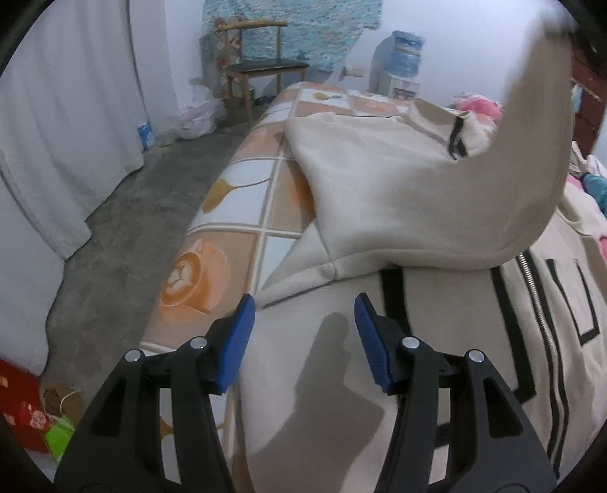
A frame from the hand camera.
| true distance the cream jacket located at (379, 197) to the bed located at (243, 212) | 0.1 metres |
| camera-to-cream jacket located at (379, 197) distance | 0.2 metres |
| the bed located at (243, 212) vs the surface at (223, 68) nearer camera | the bed located at (243, 212) |
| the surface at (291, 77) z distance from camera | 1.4 metres |
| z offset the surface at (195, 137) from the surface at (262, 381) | 1.1 metres |
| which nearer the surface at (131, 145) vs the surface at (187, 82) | the surface at (131, 145) |
